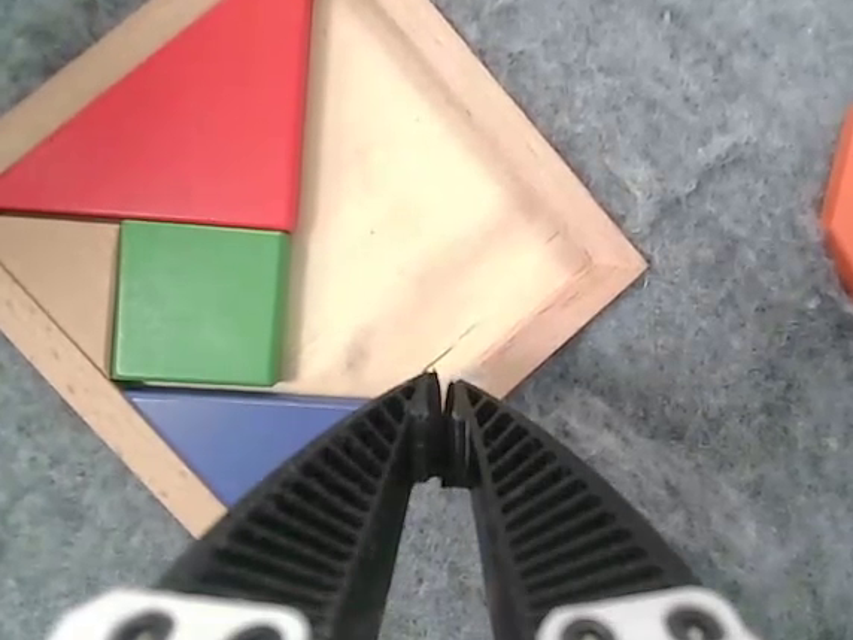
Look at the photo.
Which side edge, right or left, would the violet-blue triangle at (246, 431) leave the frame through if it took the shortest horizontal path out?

Left

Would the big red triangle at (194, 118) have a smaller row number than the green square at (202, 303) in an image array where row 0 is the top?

Yes

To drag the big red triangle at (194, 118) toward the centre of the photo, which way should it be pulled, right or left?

Right

